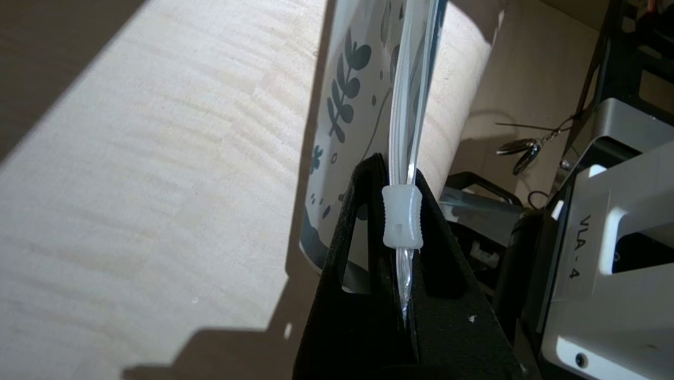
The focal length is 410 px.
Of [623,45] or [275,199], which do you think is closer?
[275,199]

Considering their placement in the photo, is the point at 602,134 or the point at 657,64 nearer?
the point at 602,134

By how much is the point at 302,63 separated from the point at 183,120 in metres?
0.08

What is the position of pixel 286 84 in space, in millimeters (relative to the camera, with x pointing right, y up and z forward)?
(-30, 62, 242)

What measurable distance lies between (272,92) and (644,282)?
274 millimetres

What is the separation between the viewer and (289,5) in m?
0.26

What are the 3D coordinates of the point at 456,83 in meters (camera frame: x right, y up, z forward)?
(0.079, 0.071, 0.269)

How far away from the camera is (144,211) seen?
199 millimetres

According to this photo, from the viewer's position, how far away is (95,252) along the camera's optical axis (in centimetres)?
18.8

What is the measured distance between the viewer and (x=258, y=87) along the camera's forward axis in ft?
0.78

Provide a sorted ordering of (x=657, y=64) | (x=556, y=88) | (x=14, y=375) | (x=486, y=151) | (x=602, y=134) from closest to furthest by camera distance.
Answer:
1. (x=14, y=375)
2. (x=602, y=134)
3. (x=657, y=64)
4. (x=486, y=151)
5. (x=556, y=88)

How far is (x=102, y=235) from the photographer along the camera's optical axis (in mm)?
191

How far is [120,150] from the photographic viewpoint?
0.20 meters

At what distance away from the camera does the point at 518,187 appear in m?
1.03

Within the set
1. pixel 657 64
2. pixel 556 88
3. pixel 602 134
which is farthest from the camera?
pixel 556 88

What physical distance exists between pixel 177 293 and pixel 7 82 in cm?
13.2

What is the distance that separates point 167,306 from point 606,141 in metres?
0.41

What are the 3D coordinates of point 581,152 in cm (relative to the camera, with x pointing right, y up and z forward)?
(24.6, 3.7, 40.3)

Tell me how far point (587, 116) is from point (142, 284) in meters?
0.44

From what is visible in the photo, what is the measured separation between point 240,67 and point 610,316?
30.2cm

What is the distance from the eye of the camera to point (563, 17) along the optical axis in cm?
130.9

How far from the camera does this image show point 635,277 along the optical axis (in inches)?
10.96

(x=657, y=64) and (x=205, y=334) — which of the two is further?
(x=657, y=64)
